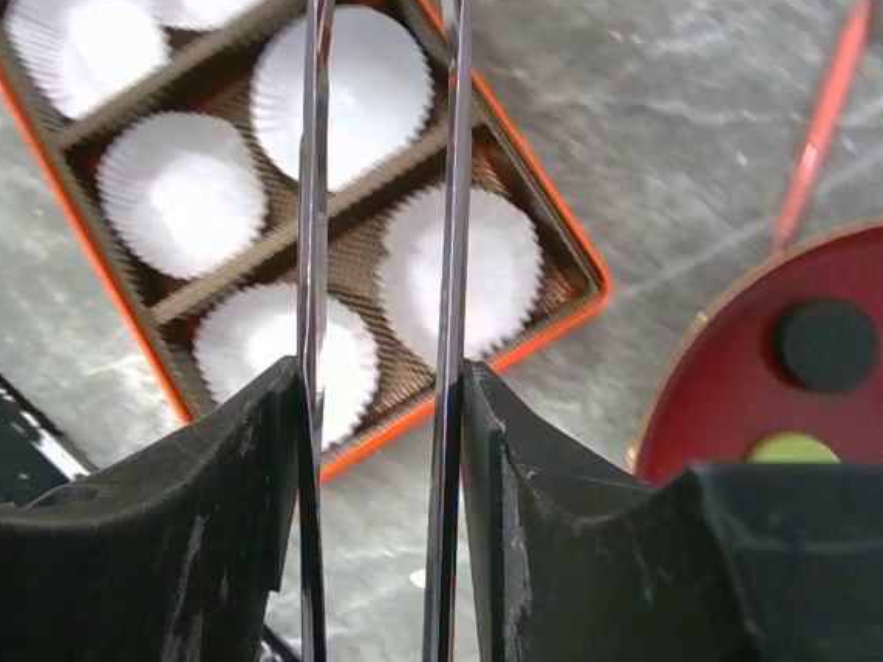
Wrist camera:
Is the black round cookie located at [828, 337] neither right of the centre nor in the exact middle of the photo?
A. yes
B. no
B
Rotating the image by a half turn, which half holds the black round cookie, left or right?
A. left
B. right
A
